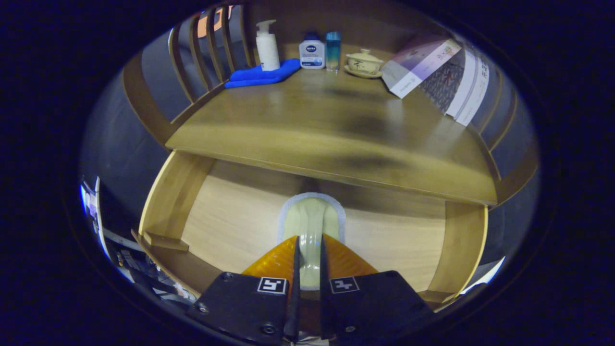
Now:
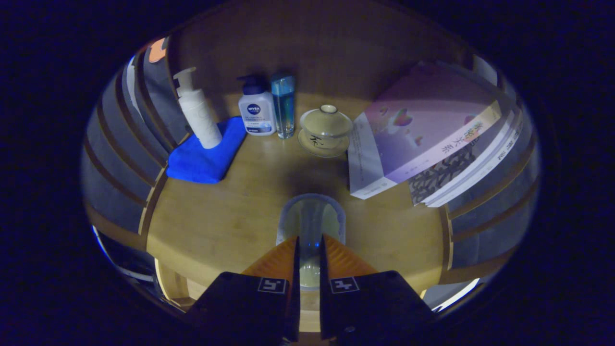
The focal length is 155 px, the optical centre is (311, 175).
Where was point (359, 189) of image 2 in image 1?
[395, 85]
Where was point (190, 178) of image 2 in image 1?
[249, 84]
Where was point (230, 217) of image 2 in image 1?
[288, 97]
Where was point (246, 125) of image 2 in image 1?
[302, 60]
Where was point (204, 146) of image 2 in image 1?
[265, 69]
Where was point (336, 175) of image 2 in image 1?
[374, 85]
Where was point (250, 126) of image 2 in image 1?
[305, 60]
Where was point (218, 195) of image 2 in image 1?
[277, 89]
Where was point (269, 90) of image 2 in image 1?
[323, 38]
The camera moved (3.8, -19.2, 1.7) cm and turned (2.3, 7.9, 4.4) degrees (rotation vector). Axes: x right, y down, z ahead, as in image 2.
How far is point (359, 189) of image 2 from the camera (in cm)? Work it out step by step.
In image 1: (395, 85)
Lens distortion: too large to triangulate
Depth ≈ 19.0 cm
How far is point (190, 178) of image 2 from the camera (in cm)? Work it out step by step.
In image 1: (249, 84)
Lens distortion: too large to triangulate
Depth ≈ 20.7 cm
